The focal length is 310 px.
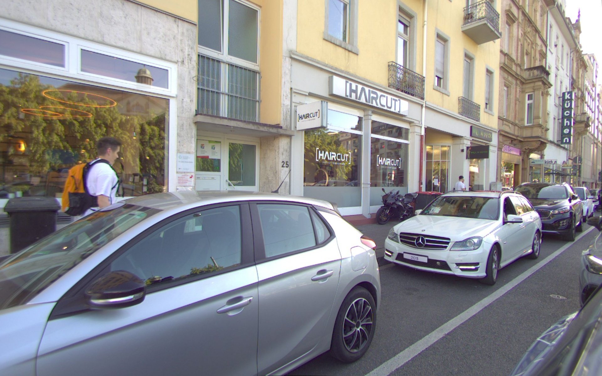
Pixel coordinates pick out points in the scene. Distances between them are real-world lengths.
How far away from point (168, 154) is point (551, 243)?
9.59 m

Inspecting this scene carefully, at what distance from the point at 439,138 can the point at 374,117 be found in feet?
21.2

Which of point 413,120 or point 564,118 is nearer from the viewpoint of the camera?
point 413,120

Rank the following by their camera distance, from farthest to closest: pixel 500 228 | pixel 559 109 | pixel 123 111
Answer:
1. pixel 559 109
2. pixel 123 111
3. pixel 500 228

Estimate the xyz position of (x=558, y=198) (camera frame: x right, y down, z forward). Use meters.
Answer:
(7.71, 0.41, 9.16)

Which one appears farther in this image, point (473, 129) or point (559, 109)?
point (559, 109)

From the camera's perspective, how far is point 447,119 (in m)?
13.7

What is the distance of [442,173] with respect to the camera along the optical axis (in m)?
17.2

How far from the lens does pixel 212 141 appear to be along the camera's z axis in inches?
292

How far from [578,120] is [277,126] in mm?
43603

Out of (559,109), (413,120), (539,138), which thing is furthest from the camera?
(559,109)

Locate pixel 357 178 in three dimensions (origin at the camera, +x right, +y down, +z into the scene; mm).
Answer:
(1975, -193, 10126)

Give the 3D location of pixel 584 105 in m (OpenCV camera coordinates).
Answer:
(36.65, -9.65, 39.67)

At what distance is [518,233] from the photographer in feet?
18.5

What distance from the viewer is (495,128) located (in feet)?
58.3

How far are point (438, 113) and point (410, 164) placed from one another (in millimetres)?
2707

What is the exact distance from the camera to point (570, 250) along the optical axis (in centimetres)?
730

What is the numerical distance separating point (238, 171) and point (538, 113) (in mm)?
21458

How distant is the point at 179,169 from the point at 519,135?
21873 millimetres

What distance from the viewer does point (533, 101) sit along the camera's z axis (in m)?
22.4

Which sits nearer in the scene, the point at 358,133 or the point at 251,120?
the point at 251,120

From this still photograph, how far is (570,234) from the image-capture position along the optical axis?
8.85m

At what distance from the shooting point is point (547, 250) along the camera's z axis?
23.9 feet
